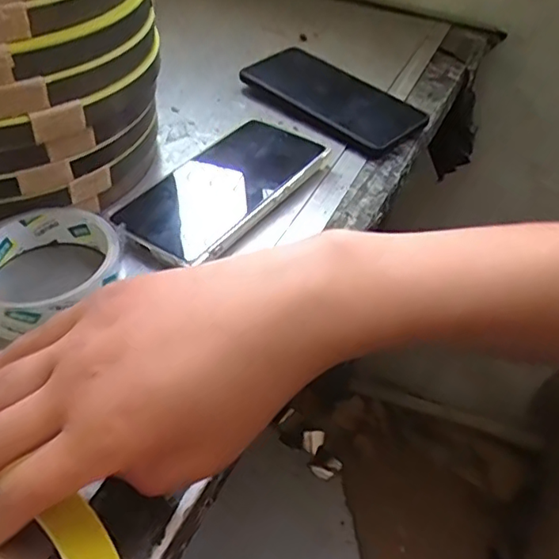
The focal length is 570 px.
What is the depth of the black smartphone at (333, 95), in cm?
51.7
